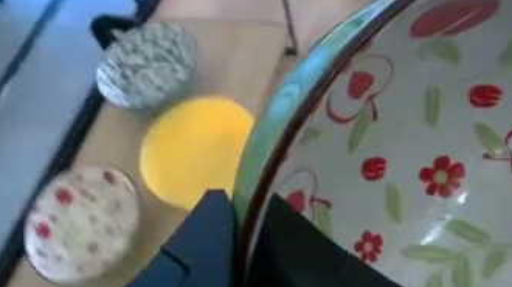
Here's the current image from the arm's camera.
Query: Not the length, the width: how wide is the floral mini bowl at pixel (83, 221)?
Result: 5 inches
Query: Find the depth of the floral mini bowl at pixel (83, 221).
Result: 20 inches
